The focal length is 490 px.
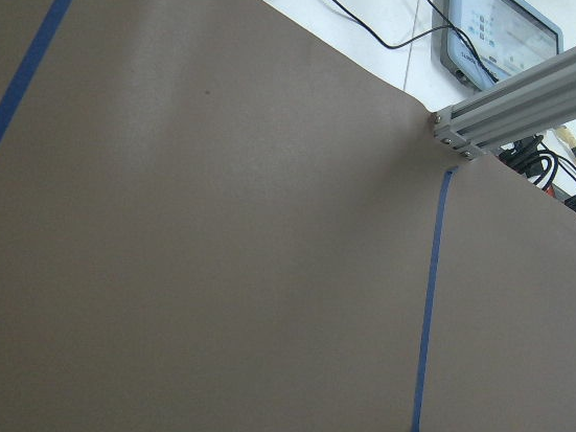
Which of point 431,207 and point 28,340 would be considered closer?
point 28,340

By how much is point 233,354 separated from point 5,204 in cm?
18.5

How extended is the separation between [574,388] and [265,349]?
436mm

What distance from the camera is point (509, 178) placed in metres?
0.60

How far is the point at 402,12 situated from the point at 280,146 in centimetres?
42.7

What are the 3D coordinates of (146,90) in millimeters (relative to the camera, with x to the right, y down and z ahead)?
(-107, -95, 372)

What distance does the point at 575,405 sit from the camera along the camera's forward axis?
1.903 ft

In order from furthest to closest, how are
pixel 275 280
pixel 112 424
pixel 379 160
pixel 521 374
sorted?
pixel 521 374
pixel 379 160
pixel 275 280
pixel 112 424

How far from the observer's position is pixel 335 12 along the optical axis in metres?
0.65

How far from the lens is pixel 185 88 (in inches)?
15.36

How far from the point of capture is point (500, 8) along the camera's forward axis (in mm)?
826

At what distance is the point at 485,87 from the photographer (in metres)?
0.75

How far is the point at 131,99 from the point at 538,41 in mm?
797

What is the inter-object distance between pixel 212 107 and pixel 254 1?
119 mm

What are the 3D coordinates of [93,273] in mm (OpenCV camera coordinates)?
(-130, 38, 324)

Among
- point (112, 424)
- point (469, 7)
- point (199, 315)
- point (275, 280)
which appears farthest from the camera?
point (469, 7)

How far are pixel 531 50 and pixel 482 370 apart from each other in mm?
614

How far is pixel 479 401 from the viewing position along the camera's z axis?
487 mm

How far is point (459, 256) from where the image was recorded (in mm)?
523

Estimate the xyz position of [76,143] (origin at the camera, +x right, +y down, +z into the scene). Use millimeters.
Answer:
(-145, -50, 337)

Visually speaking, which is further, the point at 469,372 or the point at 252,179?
the point at 469,372

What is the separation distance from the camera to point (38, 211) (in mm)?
314
